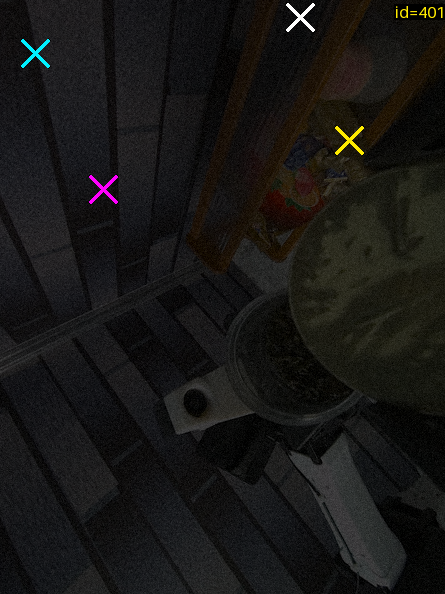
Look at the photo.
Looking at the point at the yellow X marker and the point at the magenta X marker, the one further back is the point at the magenta X marker.
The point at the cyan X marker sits 11.7 inches from the camera.
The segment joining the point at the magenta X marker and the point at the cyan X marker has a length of 8.0 inches.
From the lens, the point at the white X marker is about 9.8 inches away.
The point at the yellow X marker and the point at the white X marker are 6.3 inches apart.
